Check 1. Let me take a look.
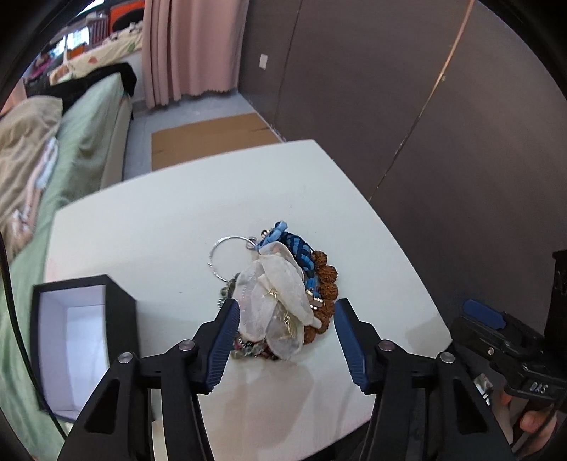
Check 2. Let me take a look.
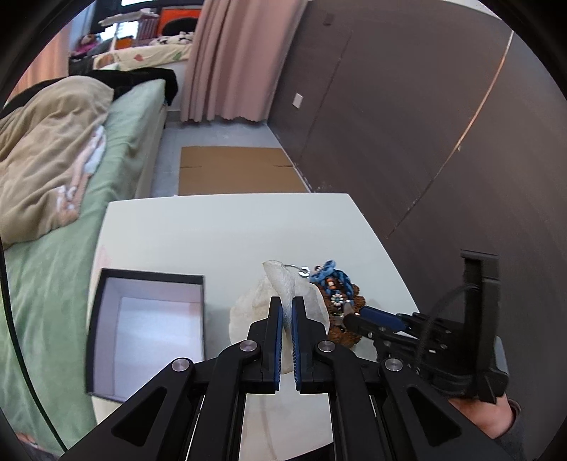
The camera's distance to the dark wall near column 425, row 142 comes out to 53.5 cm.
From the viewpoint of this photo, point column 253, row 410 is 16.7 cm away.
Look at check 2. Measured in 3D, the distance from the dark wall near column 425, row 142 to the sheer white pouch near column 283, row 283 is 70.8 cm.
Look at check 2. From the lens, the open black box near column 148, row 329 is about 18.4 cm away.
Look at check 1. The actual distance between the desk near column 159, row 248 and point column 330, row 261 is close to 18.1 cm.
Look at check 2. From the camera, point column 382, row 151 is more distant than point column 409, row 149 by 10.7 cm.
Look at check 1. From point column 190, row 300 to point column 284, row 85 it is 112.2 cm.
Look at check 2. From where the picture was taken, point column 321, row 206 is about 38.3 cm away.
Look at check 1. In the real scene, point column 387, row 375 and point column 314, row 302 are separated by 11.2 cm, point to point.
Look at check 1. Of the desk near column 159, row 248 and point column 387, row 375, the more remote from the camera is the desk near column 159, row 248.
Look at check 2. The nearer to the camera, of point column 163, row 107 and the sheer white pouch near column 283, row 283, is the sheer white pouch near column 283, row 283.
